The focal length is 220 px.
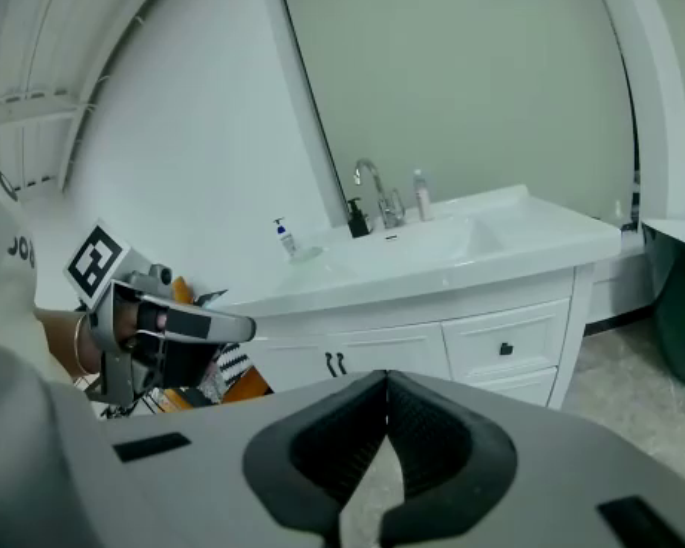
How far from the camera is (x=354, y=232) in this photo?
819mm

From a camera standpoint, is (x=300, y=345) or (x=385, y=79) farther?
(x=385, y=79)

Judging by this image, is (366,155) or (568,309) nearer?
(568,309)

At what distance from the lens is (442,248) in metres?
0.686

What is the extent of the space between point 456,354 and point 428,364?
0.078 metres

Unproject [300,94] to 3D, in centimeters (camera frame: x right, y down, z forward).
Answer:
(-21.8, -78.0, 83.2)

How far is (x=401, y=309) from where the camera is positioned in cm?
45.6

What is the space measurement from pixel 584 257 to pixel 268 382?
973 millimetres

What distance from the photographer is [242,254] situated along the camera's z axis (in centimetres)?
122.0

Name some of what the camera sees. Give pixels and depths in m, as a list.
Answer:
- plain pale wall [455, 57]: 0.603 m

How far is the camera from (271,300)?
1.734 feet

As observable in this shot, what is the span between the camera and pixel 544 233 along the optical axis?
0.335 metres

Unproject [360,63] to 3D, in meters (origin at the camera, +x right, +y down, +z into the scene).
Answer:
(0.031, -0.910, 0.744)

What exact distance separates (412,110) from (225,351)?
133.9 centimetres

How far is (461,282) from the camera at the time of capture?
0.349m

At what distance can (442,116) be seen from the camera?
74.2cm

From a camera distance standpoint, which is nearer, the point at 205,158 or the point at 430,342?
the point at 430,342

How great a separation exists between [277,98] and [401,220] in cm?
74.1
